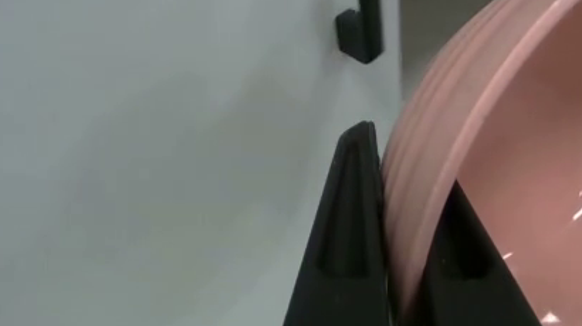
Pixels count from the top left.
[request] I need to know: is the point at (357, 88) over 0.59 m from the camera?
(A) No (B) Yes
[reply] (A)
[request] dist the point at (540, 292) to the point at (357, 88)?
(A) 0.343 m (B) 0.157 m
[reply] (B)
[request] From the point at (286, 143), how far is the point at (37, 247)?
(A) 0.030 m (B) 0.060 m (C) 0.015 m (D) 0.121 m
[reply] (D)
[request] Which is nearer in depth, the point at (286, 143) or the point at (27, 10)?
(A) the point at (286, 143) (B) the point at (27, 10)
[reply] (B)
